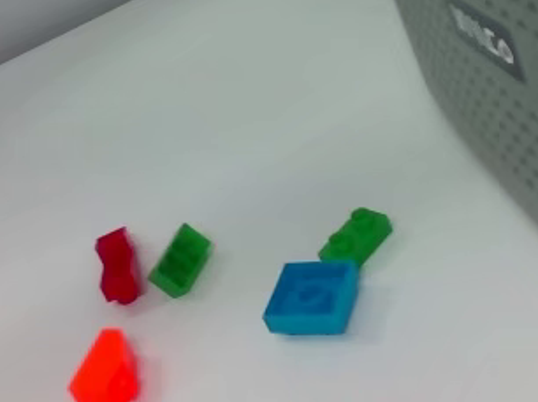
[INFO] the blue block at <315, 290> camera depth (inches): 16.9
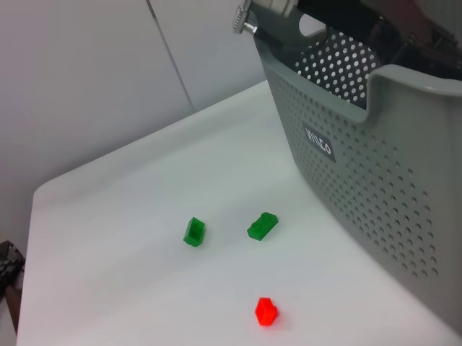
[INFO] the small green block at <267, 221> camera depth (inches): 17.9
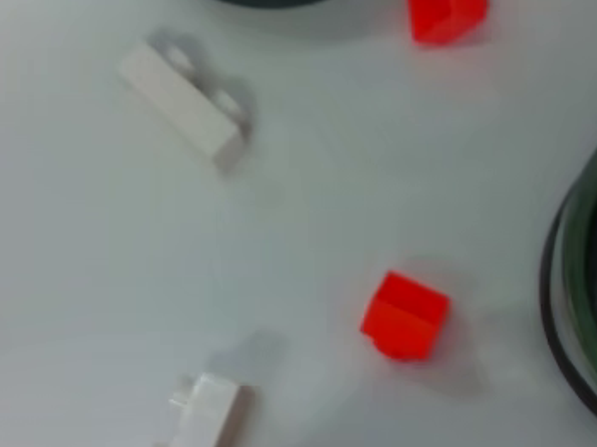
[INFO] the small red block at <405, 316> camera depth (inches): 9.0
